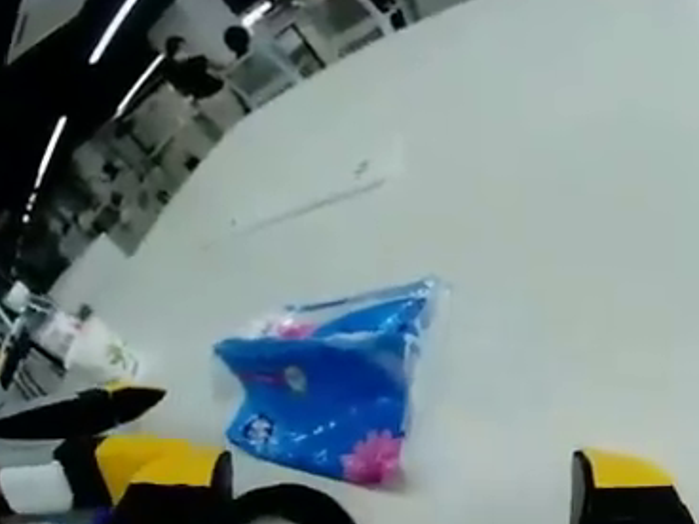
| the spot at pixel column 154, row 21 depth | 13.0 ft. |
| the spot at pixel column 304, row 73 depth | 9.4 ft. |
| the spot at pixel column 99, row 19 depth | 11.0 ft. |
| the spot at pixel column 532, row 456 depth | 0.4 ft. |
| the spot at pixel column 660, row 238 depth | 0.5 ft. |
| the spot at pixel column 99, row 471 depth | 0.4 ft. |
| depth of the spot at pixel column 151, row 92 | 14.4 ft. |
